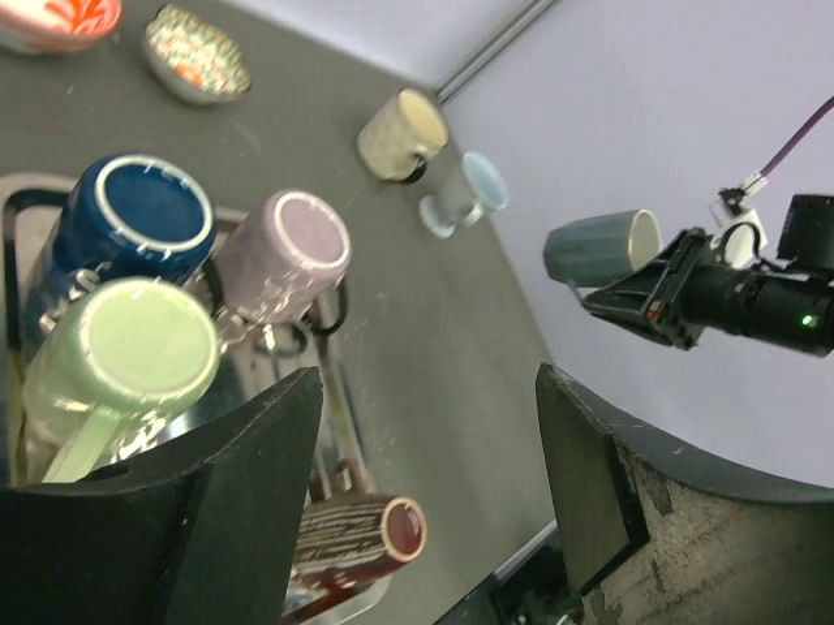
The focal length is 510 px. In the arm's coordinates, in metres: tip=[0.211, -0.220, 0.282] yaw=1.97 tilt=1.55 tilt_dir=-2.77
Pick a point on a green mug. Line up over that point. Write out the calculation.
Green mug: pixel (125, 358)
Going straight down, the gripper lands at: (121, 544)
Gap right in the image: about -0.051 m
Gap up in the image: about 0.067 m
Image right, in the arm's axes = (cos(yaw), sin(yaw)) = (cos(1.97), sin(1.97)) = (-0.389, 0.921)
Image up, in the arm's axes = (-sin(yaw), cos(yaw)) = (-0.921, -0.389)
Move = gap right * image right + gap up * image up = -0.051 * (-0.389, 0.921) + 0.067 * (-0.921, -0.389) = (-0.042, -0.073) m
Goal = tip + move = (0.211, -0.220) + (-0.042, -0.073) = (0.169, -0.293) m
Distance to move = sqrt((-0.042)^2 + (-0.073)^2) = 0.084 m
Lined up before moving (within 0.02 m)? 0.084 >= 0.02, so no
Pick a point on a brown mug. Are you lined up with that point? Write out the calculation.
Brown mug: pixel (372, 534)
Going straight down, the gripper lands at: (121, 544)
Gap right in the image: about 0.130 m
Gap up in the image: about 0.017 m
Image right, in the arm's axes = (cos(yaw), sin(yaw)) = (cos(1.97), sin(1.97)) = (-0.389, 0.921)
Image up, in the arm's axes = (-sin(yaw), cos(yaw)) = (-0.921, -0.389)
Move = gap right * image right + gap up * image up = 0.130 * (-0.389, 0.921) + 0.017 * (-0.921, -0.389) = (-0.066, 0.113) m
Goal = tip + move = (0.211, -0.220) + (-0.066, 0.113) = (0.145, -0.107) m
Distance to move = sqrt((-0.066)^2 + 0.113^2) = 0.131 m
Lined up (within 0.02 m)? 0.131 >= 0.02, so no
